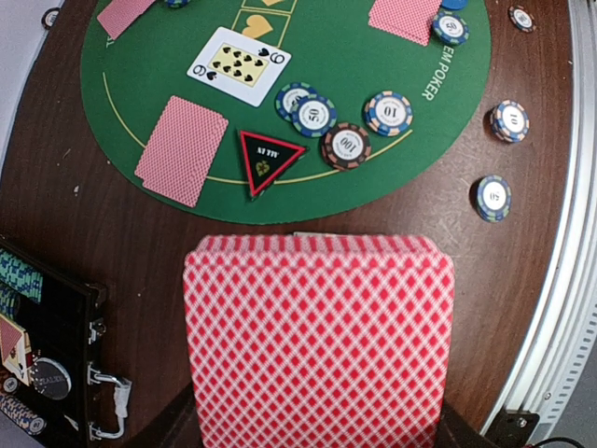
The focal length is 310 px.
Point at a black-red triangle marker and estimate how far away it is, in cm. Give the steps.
Pixel: (268, 156)
Opposite edges: (260, 192), (274, 139)
Apparent size = sqrt((274 - 260)**2 + (192 - 139)**2) = 55 px
Real size ~ 4.8 cm
Distance from the camera = focal length * real size / apparent size = 310 * 4.8 / 55 = 27.1 cm
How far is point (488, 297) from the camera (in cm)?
27.6
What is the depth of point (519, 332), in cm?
27.6
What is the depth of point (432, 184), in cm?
27.3
